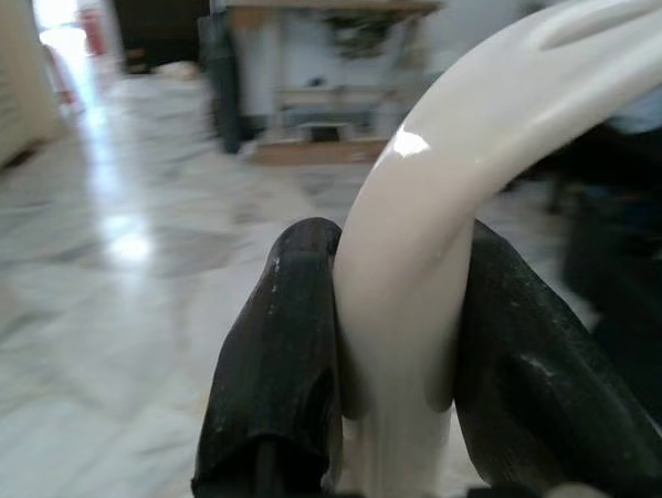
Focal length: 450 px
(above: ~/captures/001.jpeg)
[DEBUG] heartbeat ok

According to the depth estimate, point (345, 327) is 6.7 cm from the camera.
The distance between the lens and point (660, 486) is 7.2 cm.
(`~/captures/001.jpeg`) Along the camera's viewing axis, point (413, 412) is 7.4 cm out.
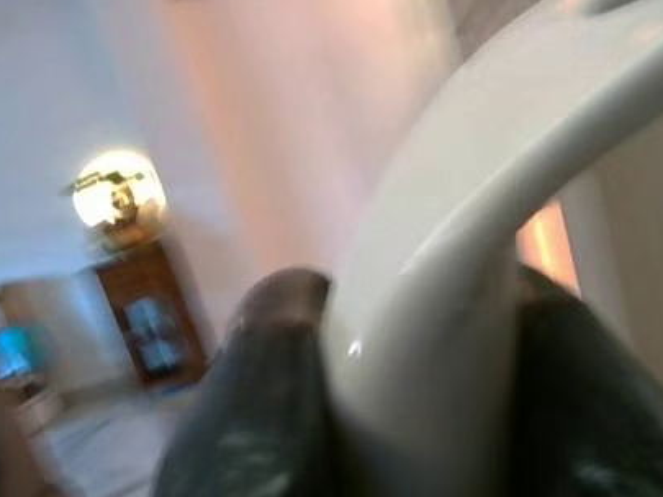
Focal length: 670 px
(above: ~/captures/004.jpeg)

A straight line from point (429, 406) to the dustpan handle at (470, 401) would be 0.4 cm long.
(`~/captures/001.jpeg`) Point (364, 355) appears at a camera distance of 6.7 cm.
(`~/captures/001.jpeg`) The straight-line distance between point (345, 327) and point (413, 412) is 2.1 cm.
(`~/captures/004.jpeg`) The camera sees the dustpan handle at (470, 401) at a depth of 6.1 cm.
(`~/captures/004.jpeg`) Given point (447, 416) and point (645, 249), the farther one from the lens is point (645, 249).
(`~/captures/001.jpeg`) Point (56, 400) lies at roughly 95.0 cm from the camera.
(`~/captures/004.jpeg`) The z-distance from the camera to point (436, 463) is 6.3 cm.
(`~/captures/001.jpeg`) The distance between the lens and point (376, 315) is 6.3 cm.
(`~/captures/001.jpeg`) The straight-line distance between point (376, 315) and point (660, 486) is 5.5 cm.
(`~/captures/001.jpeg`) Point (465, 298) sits 6.7 cm from the camera.
